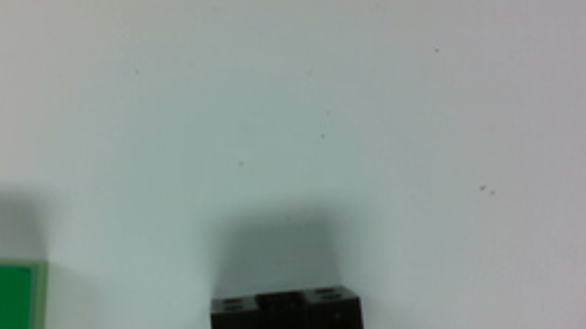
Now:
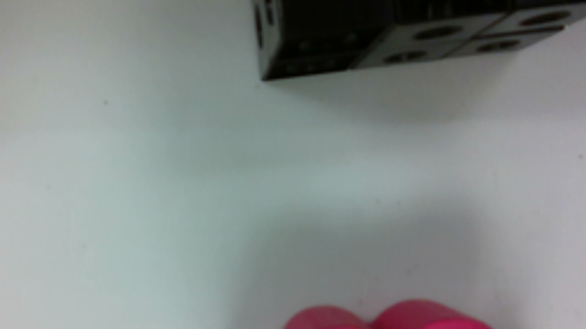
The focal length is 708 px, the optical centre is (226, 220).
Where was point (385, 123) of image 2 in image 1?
out of view
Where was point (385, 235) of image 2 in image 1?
out of view
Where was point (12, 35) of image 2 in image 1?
out of view
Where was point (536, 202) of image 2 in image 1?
out of view
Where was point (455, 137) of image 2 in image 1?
out of view
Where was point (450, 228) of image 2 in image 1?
out of view
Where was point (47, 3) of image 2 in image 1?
out of view
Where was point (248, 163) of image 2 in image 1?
out of view
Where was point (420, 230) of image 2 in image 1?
out of view
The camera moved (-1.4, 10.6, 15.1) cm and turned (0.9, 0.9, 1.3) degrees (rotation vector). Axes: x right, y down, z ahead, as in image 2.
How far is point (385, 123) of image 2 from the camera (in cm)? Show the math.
In image 1: out of view, so can't triangulate
Depth by eye ≈ 15.4 cm
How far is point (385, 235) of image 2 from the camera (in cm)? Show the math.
In image 1: out of view, so can't triangulate
Depth by eye ≈ 15.4 cm
